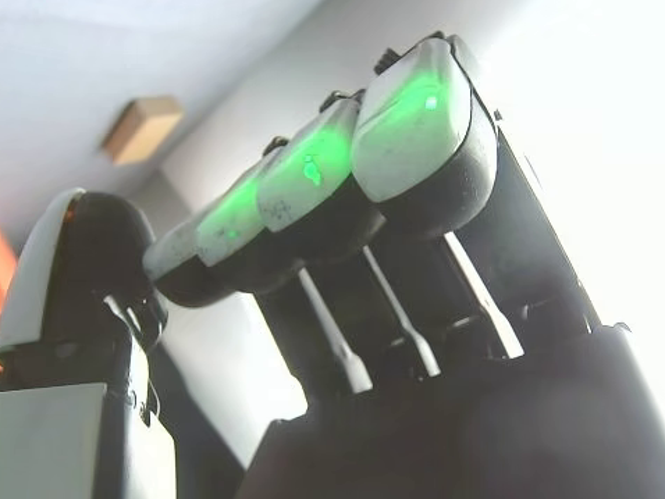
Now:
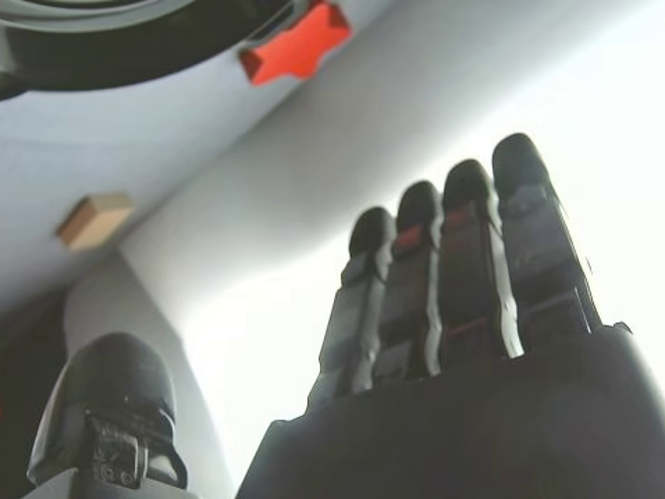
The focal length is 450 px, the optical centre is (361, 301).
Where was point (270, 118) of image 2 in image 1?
[327, 4]
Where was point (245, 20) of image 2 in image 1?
out of view
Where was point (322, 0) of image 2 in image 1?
out of view
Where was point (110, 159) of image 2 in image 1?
[159, 50]
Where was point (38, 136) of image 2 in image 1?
[85, 14]
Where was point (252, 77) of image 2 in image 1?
out of view
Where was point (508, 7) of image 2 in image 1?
out of view
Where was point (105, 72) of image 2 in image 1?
out of view
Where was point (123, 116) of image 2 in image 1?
out of view
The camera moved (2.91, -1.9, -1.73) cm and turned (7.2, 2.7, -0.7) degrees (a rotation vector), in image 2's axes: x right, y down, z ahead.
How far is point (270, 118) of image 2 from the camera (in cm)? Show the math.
Match in image 1: (327, 4)
Lens distortion: small
Corrected for the turn = (327, 4) rotated by (-7.2, -2.7, 0.7) degrees = (312, 78)
Disparity in x = 312 - 270 = 42 px
Pixels from centre = 312 - 361 = -49 px
Depth = (focal length × move right - pixels from centre × move ahead) / disparity = (450 × 2.91 - (-49) × (-1.73)) / 42 = (1309.5 - 84.77) / 42 = 1224.73 / 42 = 29.2 cm
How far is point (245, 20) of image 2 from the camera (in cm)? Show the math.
Match in image 1: out of view, so can't triangulate
Estimated depth ≈ 17.5 cm
